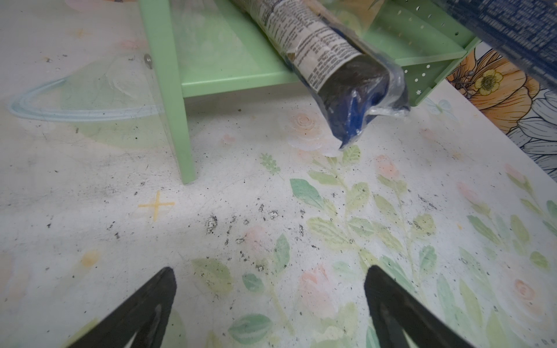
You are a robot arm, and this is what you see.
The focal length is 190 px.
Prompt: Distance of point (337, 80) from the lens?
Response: 12.6 centimeters.

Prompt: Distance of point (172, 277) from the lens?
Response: 9.1 centimeters.

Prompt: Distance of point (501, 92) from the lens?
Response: 54.8 centimeters.

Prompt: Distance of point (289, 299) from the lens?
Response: 18.9 centimeters.

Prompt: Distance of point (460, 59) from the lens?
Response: 35.2 centimeters.

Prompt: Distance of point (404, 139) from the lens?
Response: 37.5 centimeters.

